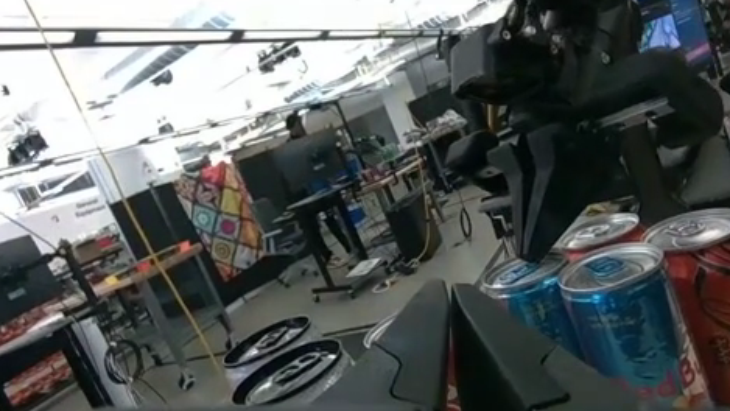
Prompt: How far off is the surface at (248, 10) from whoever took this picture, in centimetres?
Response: Its depth is about 410.5 centimetres.

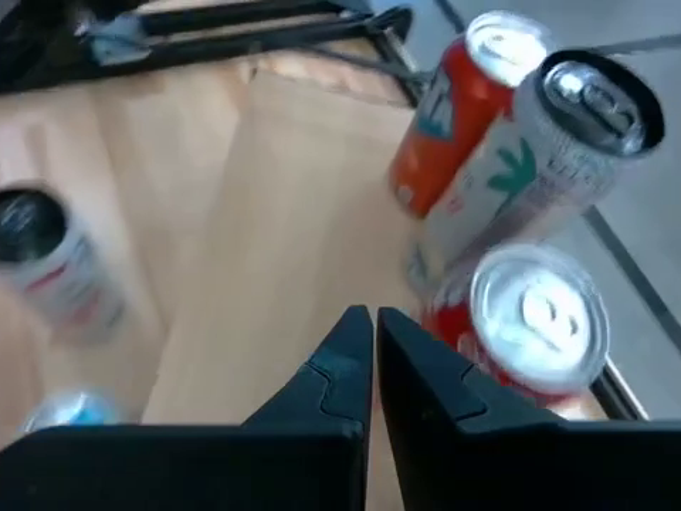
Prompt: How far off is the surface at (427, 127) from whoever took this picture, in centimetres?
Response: Its depth is about 26.2 centimetres.

